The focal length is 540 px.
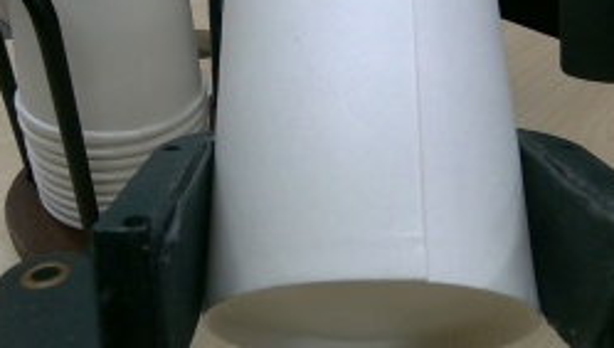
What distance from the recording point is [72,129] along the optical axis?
170 millimetres

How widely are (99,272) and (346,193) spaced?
0.112ft

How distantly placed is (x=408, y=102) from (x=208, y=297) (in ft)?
0.144

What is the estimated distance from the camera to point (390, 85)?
3.15 inches

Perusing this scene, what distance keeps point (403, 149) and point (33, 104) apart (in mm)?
166

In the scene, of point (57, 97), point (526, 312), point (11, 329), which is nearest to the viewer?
point (11, 329)

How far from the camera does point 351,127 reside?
7.8cm

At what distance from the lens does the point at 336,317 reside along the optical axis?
8.4 centimetres

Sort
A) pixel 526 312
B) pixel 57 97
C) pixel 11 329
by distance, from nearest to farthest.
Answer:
pixel 11 329, pixel 526 312, pixel 57 97

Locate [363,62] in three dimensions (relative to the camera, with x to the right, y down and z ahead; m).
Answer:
(0.009, -0.017, 0.081)

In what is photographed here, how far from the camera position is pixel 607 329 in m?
0.073

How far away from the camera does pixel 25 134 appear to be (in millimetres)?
208

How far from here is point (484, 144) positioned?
0.271 ft

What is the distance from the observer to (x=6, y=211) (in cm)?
23.1

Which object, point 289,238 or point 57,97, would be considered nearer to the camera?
point 289,238

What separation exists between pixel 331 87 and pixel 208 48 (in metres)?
0.327

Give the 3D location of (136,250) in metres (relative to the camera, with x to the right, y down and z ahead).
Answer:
(-0.022, 0.010, 0.070)

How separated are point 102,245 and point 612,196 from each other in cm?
7.0

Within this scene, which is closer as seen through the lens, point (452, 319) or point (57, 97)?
point (452, 319)

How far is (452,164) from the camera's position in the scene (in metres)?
0.078

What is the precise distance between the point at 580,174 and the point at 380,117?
0.033 m

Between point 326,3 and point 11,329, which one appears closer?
point 11,329

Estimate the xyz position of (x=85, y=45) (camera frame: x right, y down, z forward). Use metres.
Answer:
(-0.073, -0.043, 0.176)
